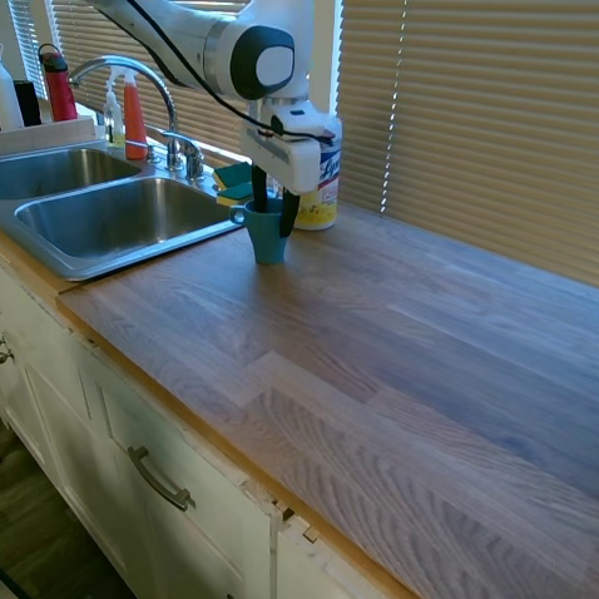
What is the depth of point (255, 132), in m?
0.785
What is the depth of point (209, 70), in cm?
60.4
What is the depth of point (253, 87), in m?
0.601
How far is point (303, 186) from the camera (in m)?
0.701
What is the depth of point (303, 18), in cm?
63.2
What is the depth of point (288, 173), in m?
0.711
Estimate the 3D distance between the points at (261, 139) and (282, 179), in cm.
8.8
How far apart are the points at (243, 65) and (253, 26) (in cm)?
4.5
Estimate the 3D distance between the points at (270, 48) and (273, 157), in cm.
17.6
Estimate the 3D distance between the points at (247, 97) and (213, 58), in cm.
5.9
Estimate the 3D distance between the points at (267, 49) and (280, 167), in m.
0.177
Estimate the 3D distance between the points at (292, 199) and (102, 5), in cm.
37.0
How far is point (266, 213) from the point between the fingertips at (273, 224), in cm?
4.0
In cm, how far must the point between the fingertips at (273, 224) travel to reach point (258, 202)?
4.8
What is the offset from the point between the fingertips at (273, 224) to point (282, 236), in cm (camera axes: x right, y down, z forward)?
1.4, 2.5, -4.1
